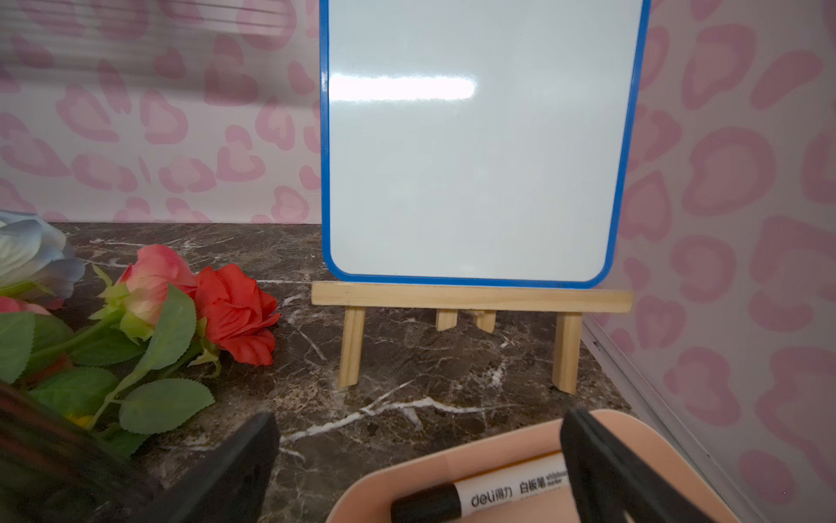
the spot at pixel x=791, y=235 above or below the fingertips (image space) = Above
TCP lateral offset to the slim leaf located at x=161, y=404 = Left: 0.174m
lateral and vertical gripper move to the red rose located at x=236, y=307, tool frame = Left: 0.144m and down: 0.047m
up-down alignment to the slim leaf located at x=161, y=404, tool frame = Down: 0.082m
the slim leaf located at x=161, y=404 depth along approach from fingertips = 0.074m
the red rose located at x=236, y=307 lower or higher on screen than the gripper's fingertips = Higher
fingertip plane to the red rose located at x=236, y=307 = 0.130m
